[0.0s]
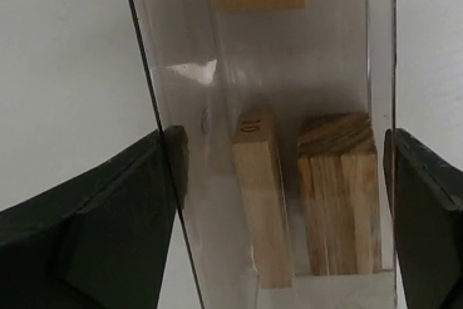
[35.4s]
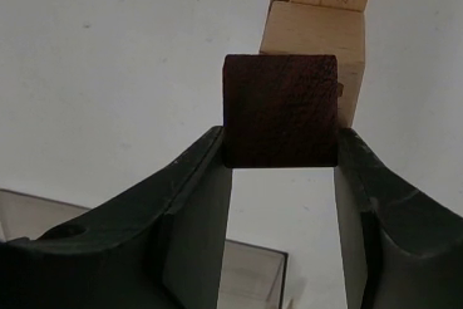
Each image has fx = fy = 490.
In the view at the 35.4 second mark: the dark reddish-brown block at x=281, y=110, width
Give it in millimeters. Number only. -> 29
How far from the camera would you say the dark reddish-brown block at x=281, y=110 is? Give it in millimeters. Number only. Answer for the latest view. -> 124
